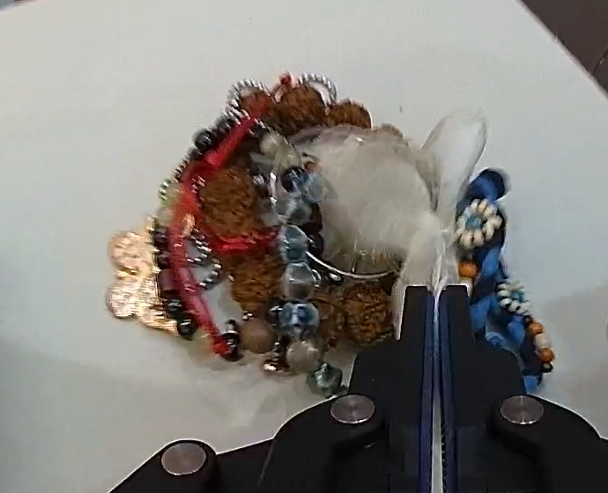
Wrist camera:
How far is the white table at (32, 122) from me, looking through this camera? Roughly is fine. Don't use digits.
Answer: Nineteen centimetres.
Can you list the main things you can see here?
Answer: Beaded bracelets, a whitish pouch or wrapping, a black gripper, a white surface
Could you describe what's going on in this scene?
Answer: A black two-jawed gripper is positioned at a pile of colorful beaded jewelry on a white surface. The pile includes rough brown beads, clear bluish beads, a red band and a blue braided piece with flower-like beadwork. Some sheer whitish material is bunched up among them, near the tips of the jaws.
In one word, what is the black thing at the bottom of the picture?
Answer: Gripper
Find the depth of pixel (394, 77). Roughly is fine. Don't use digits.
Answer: Twenty-two centimetres.
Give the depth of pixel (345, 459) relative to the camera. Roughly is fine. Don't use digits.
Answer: Eight centimetres.
